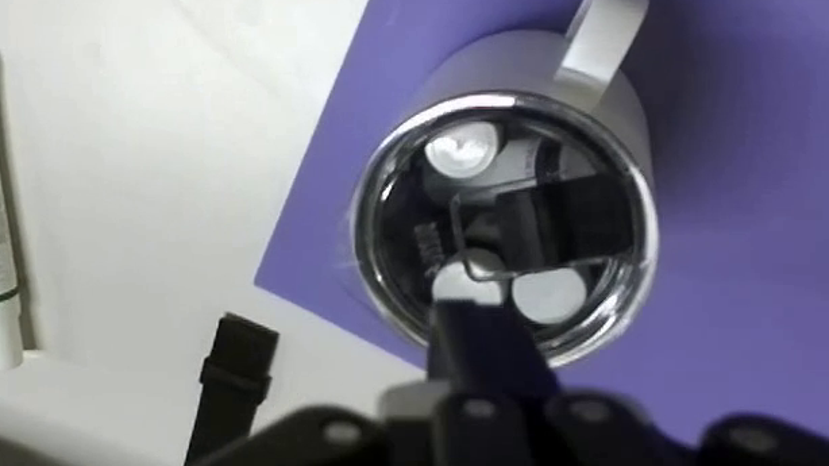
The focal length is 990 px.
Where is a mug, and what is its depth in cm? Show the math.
Position in the image: (528, 99)
Edges: (361, 181), (650, 168)
Apparent size = sqrt((650 - 361)**2 + (181 - 168)**2) = 289 px
True size ~ 7.9 cm
Distance from the camera = focal length * true size / apparent size = 990 * 7.9 / 289 = 27.1 cm
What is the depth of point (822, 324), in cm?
36.1
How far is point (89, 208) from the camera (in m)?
0.433
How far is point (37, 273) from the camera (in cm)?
45.5
